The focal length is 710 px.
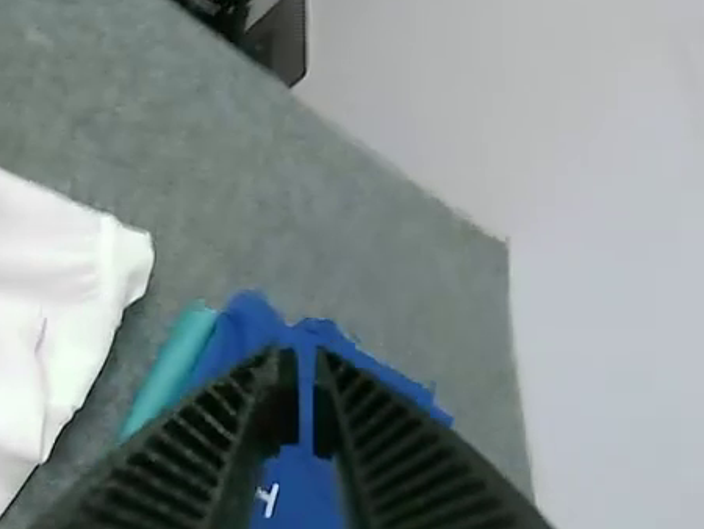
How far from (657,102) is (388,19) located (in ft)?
2.02

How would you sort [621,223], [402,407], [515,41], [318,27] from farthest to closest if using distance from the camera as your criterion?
[318,27], [515,41], [621,223], [402,407]

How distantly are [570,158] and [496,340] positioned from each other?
0.752ft

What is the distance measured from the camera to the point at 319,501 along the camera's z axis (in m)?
0.38

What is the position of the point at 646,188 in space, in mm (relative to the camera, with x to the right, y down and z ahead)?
(275, -71, 668)

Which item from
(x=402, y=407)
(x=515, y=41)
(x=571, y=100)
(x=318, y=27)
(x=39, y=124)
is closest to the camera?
(x=402, y=407)

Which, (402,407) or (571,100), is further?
(571,100)

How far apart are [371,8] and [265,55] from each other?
0.40 metres

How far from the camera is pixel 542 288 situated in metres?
0.71

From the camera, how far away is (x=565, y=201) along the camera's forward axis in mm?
735

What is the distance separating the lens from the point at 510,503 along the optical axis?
91mm

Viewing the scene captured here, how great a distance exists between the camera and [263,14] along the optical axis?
1710mm

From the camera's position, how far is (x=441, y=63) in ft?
3.38

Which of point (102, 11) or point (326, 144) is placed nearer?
point (102, 11)

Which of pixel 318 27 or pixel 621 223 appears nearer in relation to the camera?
pixel 621 223

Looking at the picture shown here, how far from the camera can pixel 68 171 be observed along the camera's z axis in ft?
1.31

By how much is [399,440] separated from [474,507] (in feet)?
0.05

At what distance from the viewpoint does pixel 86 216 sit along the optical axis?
1.150 feet

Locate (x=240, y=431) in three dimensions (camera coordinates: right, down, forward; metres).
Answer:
(-0.017, 0.025, 0.109)

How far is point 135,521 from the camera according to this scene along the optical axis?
87 millimetres

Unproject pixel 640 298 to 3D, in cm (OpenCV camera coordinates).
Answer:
(25.1, 2.9, 62.3)

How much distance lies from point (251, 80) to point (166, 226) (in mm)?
176

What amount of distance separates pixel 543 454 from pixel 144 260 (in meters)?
0.41
